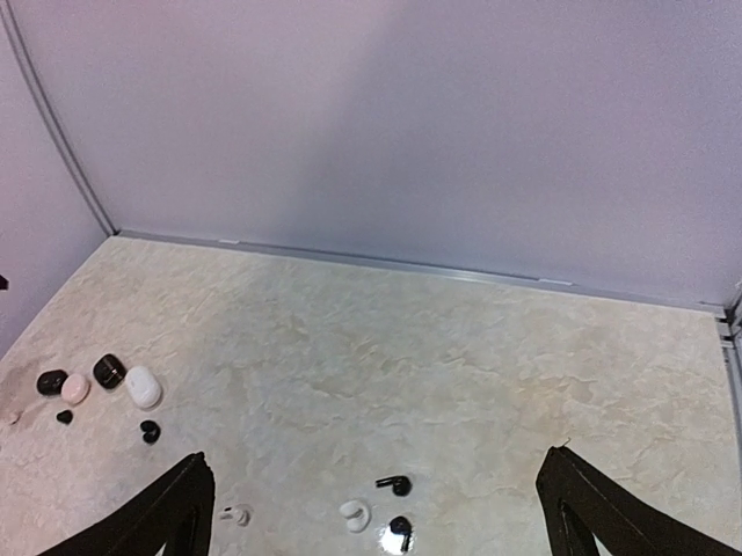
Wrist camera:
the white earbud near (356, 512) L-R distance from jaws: 1.4cm left.
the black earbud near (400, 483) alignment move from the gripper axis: 2.3cm right, 20.0cm down.
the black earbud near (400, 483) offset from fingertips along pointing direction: 14.1cm.
